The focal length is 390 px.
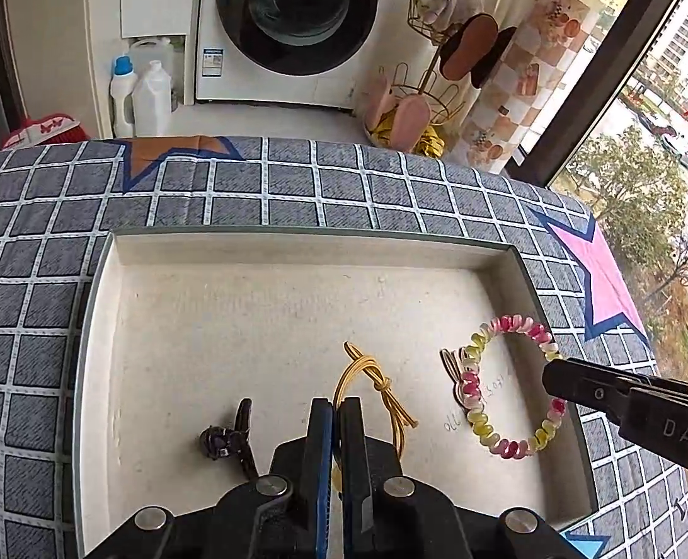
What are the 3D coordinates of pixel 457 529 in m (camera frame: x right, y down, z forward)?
(0.021, 0.046, 0.059)

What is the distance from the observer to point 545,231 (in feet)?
1.21

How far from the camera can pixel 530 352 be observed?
0.26 m

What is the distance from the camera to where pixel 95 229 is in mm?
240

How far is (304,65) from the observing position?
1.03 m

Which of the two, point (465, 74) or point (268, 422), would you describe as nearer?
point (268, 422)

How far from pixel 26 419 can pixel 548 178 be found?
1346 mm

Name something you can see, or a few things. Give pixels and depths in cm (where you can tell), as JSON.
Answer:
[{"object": "bracelet", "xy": [497, 389]}, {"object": "shallow tray", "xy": [220, 332], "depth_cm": 22.0}, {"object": "yellow cord hair tie", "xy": [379, 382]}]

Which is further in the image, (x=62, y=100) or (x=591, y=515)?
(x=62, y=100)

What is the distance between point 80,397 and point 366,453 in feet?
0.48

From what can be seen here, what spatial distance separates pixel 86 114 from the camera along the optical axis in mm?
843

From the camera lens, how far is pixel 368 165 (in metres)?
0.34

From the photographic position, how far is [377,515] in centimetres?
7.0

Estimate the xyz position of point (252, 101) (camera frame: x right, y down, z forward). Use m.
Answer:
(-0.318, -0.639, 1.257)

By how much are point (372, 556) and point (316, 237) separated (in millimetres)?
203

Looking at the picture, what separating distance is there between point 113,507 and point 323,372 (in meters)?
0.14

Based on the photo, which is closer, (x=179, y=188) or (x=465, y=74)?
(x=179, y=188)

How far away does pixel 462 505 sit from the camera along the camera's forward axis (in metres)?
0.19
